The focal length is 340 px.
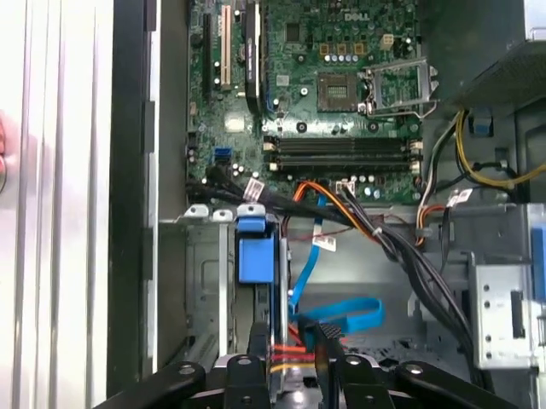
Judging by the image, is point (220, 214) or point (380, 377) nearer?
point (380, 377)

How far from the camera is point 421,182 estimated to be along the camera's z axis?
1.135 feet

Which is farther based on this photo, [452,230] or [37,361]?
[37,361]

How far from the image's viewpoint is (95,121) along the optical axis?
0.379m

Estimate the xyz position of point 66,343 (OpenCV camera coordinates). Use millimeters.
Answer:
(-222, 148, 364)

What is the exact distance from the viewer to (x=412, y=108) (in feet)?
1.130

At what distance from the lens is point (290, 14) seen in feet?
1.193

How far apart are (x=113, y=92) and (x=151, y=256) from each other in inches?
3.93

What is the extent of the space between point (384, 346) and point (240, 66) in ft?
1.088

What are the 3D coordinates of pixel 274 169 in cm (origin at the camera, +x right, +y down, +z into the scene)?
(0.3, -3.8, 33.3)

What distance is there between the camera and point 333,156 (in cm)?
34.7

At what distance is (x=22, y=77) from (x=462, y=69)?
0.460 m

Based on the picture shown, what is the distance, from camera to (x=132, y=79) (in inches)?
7.84

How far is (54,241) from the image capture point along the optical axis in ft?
1.219

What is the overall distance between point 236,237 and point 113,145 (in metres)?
0.091

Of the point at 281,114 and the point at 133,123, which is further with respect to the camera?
the point at 281,114

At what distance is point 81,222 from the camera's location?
372mm
